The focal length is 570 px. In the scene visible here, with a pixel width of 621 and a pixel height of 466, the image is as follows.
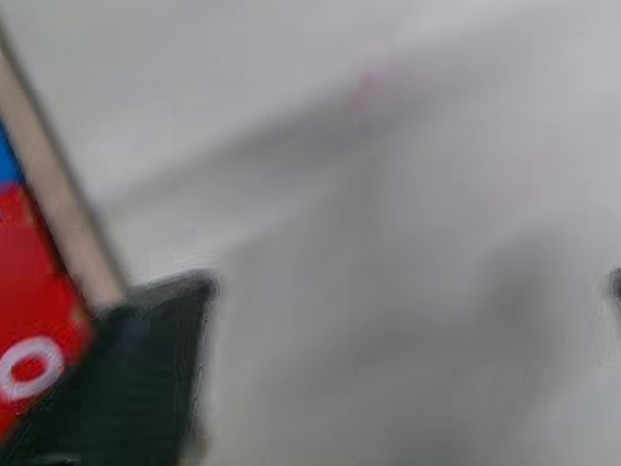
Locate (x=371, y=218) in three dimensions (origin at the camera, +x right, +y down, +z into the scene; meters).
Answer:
(0.016, -0.004, 0.146)

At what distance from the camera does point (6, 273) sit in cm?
12.2

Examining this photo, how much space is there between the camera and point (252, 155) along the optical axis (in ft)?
0.505

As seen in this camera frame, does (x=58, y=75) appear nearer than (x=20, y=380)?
No

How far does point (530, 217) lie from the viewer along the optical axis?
144 mm

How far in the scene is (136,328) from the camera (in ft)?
0.239

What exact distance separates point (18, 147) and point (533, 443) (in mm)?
136

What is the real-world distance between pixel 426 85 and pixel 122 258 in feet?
0.311

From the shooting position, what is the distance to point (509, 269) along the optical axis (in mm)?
137

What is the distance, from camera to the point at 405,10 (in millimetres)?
173

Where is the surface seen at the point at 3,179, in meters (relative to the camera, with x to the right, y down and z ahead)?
(-0.069, -0.012, 0.134)

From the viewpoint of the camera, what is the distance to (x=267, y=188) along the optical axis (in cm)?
15.0

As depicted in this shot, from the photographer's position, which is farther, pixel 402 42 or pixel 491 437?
pixel 402 42

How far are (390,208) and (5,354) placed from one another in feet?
0.301

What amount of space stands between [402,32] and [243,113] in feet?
0.177

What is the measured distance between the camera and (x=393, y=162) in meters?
0.153

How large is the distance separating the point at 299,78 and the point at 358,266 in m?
0.059

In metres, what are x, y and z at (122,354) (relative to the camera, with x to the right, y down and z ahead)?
(-0.022, 0.014, 0.069)

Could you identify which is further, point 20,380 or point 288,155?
point 288,155

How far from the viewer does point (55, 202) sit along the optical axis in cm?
13.6
